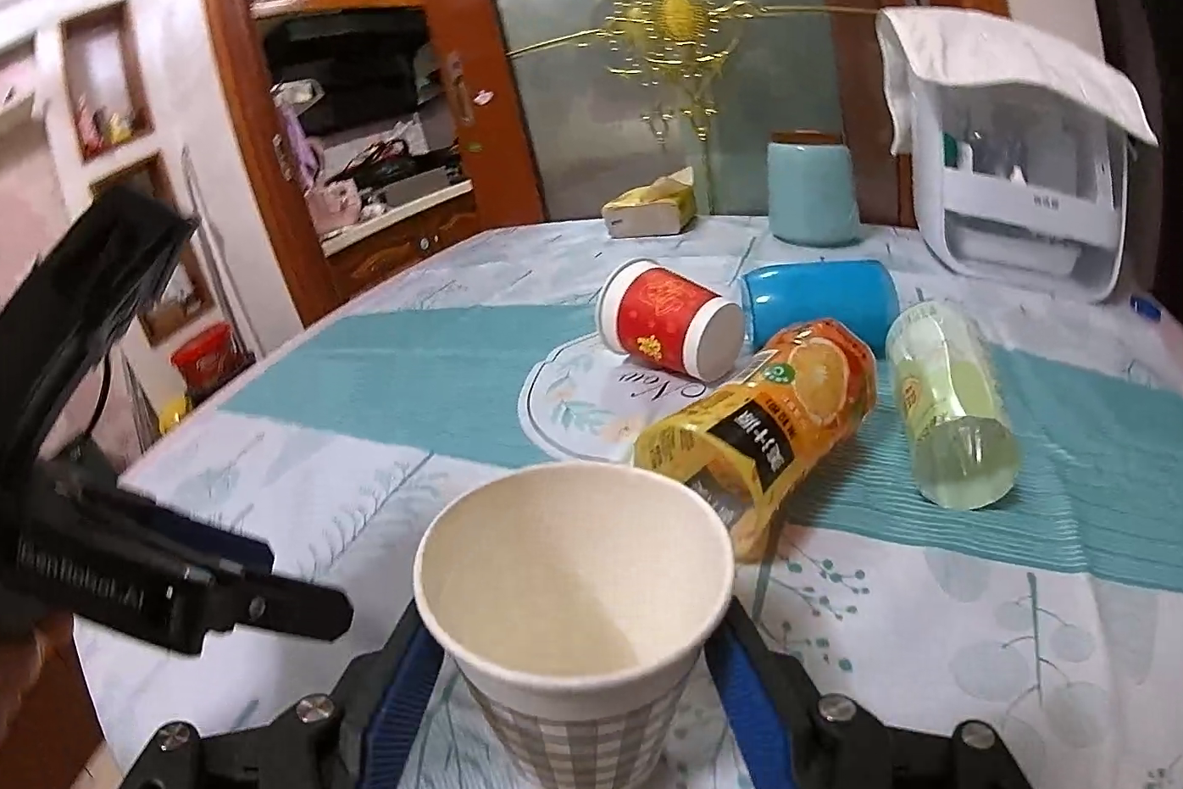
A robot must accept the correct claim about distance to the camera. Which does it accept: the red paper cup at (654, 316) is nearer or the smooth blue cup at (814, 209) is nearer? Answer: the red paper cup is nearer
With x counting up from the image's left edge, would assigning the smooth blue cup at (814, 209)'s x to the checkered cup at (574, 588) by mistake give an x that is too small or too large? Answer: too large
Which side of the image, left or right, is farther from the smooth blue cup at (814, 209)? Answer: left
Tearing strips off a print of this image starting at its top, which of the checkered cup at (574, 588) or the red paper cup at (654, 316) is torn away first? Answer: the red paper cup
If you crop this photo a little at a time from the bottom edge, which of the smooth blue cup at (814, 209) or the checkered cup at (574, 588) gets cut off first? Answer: the checkered cup
